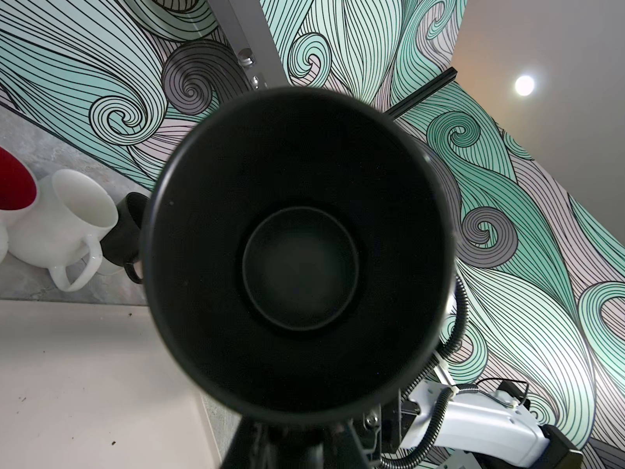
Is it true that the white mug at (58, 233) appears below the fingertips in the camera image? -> no
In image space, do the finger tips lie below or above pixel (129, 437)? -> above
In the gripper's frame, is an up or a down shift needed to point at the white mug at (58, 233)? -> down
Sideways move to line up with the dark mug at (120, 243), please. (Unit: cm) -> 24.1 cm left
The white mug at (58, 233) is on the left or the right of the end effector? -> left
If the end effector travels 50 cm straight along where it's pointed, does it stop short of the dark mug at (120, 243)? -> no
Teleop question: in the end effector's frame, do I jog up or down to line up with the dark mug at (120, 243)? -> down
